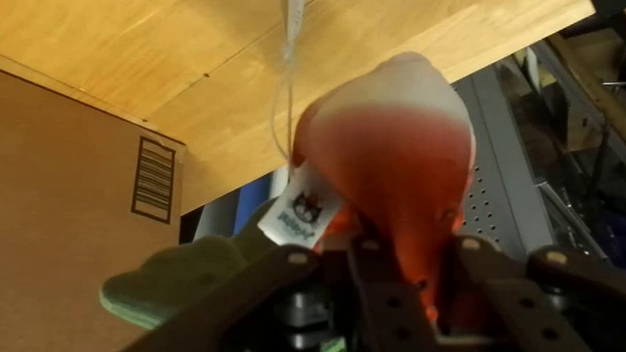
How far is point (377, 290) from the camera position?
0.10 meters

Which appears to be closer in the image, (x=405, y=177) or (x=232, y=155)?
(x=405, y=177)

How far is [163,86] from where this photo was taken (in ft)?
1.37

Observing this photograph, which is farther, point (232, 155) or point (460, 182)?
point (232, 155)

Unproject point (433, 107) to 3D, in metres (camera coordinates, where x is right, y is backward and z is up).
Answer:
(0.035, -0.152, 0.020)

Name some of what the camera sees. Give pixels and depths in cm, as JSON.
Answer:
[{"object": "radish toy", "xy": [390, 150], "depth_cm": 14.5}]

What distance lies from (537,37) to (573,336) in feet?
1.17

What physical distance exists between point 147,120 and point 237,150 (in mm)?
94

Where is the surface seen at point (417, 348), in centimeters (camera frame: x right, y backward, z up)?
(1.7, -8.6, -2.8)

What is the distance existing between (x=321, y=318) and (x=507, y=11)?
1.054ft

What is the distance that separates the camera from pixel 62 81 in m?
0.40

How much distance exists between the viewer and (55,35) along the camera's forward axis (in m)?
0.36

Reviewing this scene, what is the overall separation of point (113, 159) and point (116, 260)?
8.7 centimetres

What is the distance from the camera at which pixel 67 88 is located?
0.41 m

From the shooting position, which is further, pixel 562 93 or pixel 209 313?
pixel 562 93

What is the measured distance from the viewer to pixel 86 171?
0.41 m

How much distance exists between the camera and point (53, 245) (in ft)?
1.19

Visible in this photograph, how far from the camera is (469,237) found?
13.7 cm
